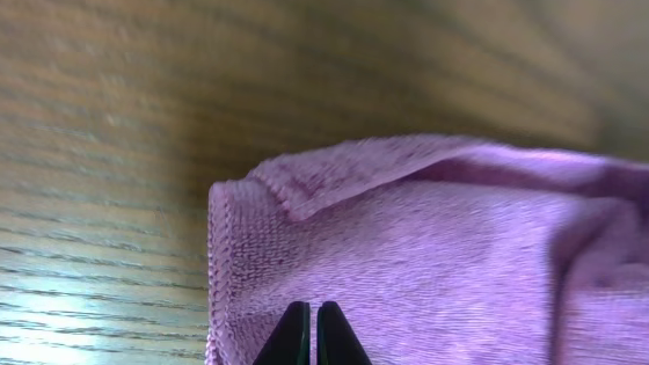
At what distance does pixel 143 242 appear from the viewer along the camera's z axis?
117 mm

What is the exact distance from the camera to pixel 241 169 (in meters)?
0.12

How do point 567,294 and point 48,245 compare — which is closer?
point 48,245

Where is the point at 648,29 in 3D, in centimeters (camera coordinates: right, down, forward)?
(15.1, -7.1, 18.0)

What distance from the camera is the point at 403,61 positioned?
0.462 feet

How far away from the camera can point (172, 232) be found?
12.0cm

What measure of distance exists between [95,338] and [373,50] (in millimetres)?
134

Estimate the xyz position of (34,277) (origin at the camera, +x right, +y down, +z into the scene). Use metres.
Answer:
(-0.087, 0.028, 0.108)

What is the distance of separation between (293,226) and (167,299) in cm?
4.9

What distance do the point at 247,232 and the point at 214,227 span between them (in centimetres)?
1.1

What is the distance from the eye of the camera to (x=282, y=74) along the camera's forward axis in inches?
4.97

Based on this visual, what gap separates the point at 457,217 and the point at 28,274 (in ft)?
0.47

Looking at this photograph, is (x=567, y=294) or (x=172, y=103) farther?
(x=567, y=294)

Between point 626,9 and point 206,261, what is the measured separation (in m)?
0.21

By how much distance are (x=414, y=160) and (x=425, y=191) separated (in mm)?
13

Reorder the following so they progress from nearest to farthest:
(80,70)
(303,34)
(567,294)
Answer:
(80,70) < (303,34) < (567,294)

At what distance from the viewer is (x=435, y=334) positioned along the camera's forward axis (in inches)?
5.78

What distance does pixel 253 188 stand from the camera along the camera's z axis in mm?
118

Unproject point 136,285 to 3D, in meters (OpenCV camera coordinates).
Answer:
(-0.060, 0.033, 0.118)

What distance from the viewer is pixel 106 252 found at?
11.4 centimetres

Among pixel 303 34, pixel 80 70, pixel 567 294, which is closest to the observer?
pixel 80 70

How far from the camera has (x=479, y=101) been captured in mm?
153

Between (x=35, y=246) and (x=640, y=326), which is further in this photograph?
(x=640, y=326)
